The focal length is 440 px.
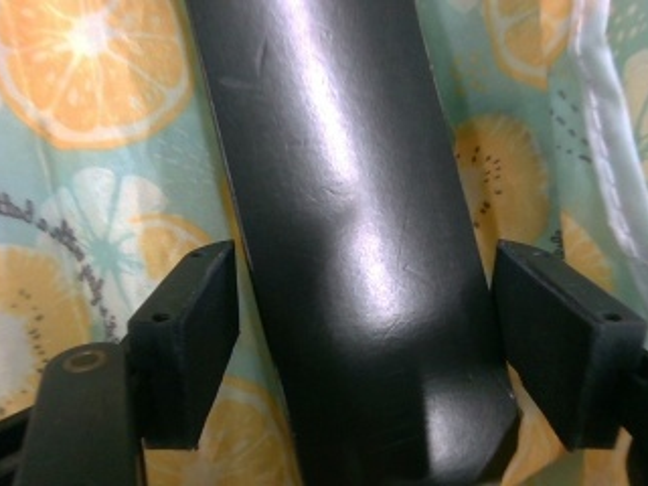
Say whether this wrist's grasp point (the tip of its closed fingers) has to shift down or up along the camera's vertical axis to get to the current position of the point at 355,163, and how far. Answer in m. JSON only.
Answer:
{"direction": "up", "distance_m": 0.021}

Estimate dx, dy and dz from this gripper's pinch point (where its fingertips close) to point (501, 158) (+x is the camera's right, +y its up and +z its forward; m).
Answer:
(0.039, 0.030, 0.008)

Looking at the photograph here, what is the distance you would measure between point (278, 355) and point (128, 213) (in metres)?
0.052

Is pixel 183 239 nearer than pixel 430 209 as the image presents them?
No

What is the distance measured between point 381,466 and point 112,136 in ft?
0.308

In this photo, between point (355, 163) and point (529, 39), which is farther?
point (529, 39)

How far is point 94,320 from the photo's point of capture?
0.352 ft

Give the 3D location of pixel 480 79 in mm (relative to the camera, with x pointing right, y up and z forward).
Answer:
(44, 45, 122)

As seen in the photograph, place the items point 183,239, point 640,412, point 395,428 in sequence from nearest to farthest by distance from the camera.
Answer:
point 640,412, point 395,428, point 183,239

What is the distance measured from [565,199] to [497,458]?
0.183ft

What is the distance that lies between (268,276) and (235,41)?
4.4cm

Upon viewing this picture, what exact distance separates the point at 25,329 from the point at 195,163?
0.053m

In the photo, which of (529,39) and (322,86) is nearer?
(322,86)

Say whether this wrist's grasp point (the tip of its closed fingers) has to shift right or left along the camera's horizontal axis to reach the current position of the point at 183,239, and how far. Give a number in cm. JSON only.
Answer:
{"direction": "left", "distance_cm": 4.4}

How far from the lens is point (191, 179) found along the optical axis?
0.107 metres

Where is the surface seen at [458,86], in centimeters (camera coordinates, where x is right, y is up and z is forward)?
(4.0, 4.6, 12.9)

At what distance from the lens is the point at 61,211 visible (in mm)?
106

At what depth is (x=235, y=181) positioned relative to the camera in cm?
8.3

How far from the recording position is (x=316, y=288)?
3.26 inches

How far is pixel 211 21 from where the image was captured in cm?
8.0

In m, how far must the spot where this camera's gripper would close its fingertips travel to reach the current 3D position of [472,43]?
0.069

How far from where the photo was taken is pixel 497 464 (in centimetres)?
8.6

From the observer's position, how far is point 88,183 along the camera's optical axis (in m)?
0.105

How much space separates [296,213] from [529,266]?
0.044m

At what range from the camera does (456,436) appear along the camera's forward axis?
85 millimetres

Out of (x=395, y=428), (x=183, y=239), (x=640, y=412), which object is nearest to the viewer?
(x=640, y=412)

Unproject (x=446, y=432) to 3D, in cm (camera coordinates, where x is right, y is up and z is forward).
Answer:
(2.4, -3.7, 8.5)
